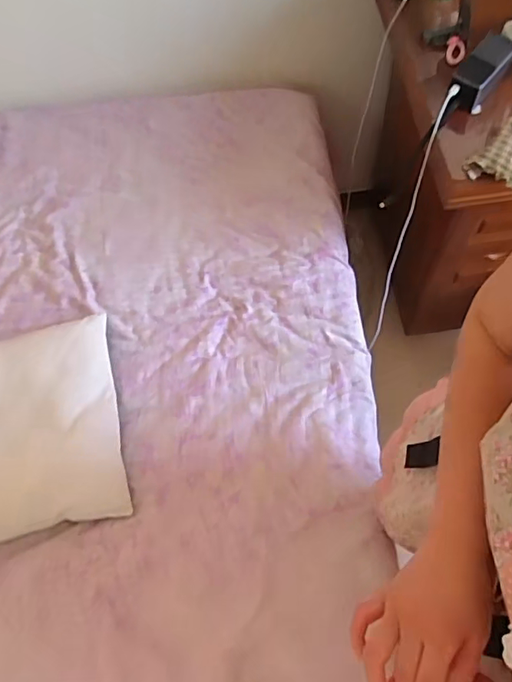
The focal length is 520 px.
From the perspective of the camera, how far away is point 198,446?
91.4 centimetres

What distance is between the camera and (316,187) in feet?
3.511

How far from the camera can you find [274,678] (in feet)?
2.437

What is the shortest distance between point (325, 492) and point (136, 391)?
0.379m

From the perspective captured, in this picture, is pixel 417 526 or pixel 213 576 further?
pixel 213 576

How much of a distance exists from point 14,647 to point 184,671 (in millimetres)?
263

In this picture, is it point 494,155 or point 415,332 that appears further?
point 415,332

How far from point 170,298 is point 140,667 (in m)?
0.624

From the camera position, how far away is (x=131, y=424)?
3.144 ft

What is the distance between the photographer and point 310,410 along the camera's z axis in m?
0.921

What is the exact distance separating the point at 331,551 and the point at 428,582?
435mm

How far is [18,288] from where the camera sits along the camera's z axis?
43.72 inches

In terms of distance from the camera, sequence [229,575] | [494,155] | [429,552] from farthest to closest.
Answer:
[229,575]
[494,155]
[429,552]

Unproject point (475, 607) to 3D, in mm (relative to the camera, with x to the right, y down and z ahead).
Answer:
(172, 208, 383)

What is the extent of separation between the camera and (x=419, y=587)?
15.78 inches

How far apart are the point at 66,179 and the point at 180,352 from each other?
51.4 cm

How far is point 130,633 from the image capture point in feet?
2.580

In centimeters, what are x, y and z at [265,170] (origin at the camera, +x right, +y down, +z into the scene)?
(3.0, -38.1, 116.7)

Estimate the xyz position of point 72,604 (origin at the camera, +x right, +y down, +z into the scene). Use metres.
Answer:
(-0.272, 0.402, 0.824)

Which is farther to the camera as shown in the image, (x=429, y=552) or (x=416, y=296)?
(x=416, y=296)

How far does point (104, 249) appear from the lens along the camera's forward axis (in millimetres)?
1133

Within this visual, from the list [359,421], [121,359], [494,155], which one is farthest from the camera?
[121,359]

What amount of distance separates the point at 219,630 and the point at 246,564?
9.8 cm
